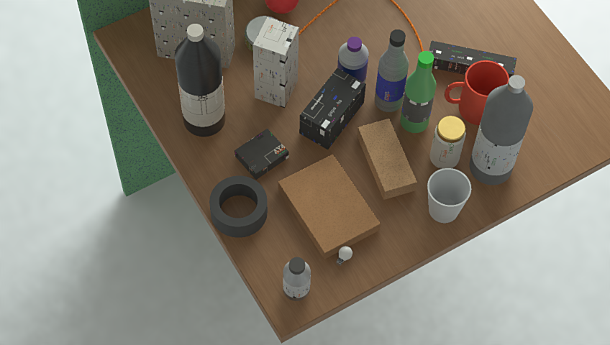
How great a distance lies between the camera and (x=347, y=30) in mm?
2603

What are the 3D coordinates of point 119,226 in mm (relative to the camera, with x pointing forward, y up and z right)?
(3219, -146, -499)

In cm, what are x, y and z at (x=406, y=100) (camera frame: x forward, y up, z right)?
(239.6, 14.5, 20.4)

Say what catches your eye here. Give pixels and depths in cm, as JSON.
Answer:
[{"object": "box", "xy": [329, 206], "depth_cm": 235.7}]

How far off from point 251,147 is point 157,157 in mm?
812

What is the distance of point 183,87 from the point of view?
232.4 centimetres

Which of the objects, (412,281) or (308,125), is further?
(412,281)

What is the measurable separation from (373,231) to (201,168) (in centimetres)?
37.5

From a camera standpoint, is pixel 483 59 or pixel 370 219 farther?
pixel 483 59

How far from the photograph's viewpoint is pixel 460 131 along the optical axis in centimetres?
234.2

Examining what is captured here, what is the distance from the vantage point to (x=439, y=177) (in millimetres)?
2342

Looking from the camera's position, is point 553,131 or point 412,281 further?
point 412,281

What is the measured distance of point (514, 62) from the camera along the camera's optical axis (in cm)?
252.4

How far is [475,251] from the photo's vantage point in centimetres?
320.2

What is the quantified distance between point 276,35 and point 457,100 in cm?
41.1

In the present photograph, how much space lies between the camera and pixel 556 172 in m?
2.44

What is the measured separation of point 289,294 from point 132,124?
0.90 meters

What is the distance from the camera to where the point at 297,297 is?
227.3 centimetres
